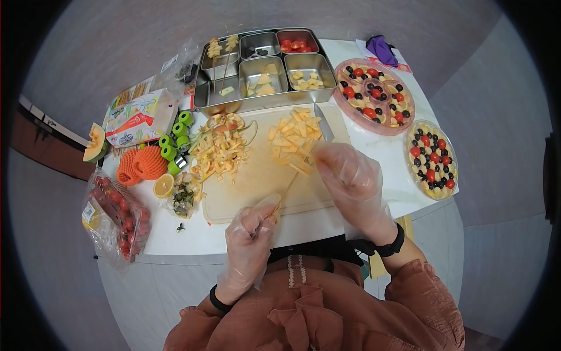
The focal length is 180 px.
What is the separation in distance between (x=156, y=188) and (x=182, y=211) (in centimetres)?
8.8

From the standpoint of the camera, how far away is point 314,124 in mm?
359

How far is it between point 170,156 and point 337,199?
0.352 meters

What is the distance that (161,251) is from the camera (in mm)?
331

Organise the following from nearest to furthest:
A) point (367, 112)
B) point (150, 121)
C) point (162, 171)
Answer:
point (150, 121)
point (162, 171)
point (367, 112)

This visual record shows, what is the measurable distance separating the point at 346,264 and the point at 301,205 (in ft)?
0.684

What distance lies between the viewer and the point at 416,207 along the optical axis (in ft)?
1.135

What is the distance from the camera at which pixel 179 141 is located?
0.361 m

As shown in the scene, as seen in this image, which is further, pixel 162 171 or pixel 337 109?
pixel 337 109

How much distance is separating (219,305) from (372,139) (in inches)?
18.79

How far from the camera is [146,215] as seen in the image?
1.070 ft

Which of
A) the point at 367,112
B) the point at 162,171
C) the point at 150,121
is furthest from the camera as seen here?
the point at 367,112

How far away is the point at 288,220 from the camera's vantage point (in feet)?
1.135

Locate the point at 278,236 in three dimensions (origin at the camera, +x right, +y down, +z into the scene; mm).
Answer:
(-9, 114, 344)

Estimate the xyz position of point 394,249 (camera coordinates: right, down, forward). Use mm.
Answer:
(187, 119, 243)

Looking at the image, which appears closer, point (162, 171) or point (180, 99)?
point (162, 171)

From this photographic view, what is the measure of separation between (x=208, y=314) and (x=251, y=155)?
0.329 meters

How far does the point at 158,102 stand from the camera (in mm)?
313

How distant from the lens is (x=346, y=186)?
8.58 inches

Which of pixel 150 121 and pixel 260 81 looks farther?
pixel 260 81

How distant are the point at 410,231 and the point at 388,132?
0.500 m

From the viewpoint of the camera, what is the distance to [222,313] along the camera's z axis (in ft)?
0.775

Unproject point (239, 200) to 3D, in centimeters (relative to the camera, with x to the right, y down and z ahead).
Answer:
(-8.7, 4.3, 35.4)
